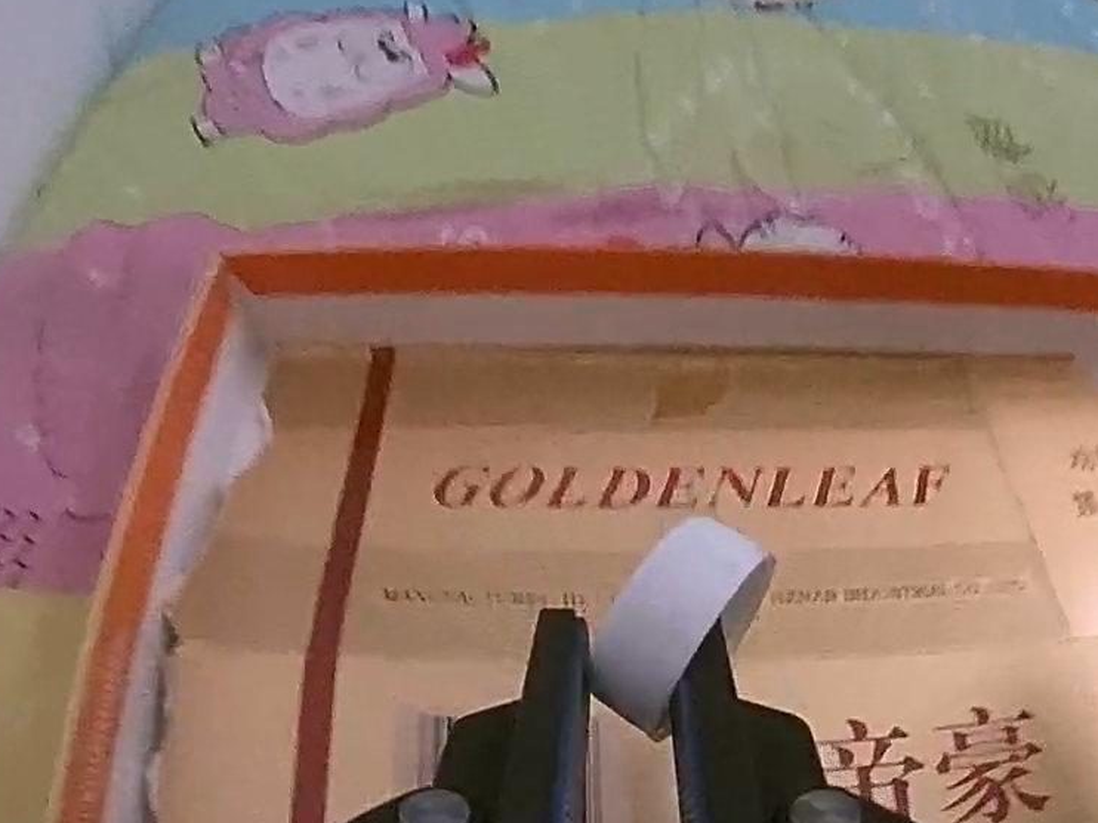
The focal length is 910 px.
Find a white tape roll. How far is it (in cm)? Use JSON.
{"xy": [678, 626], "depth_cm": 10.7}
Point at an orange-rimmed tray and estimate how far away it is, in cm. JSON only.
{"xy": [770, 280], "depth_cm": 21.0}
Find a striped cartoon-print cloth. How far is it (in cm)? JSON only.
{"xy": [616, 79], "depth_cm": 31.5}
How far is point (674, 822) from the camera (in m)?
0.146
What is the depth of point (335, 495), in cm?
19.0
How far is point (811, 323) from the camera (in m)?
0.218
